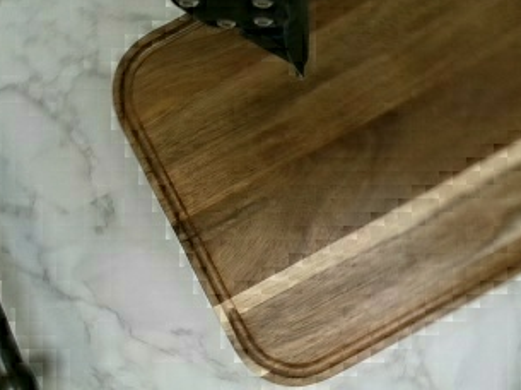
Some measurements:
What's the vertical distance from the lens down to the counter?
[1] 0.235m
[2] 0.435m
[2]

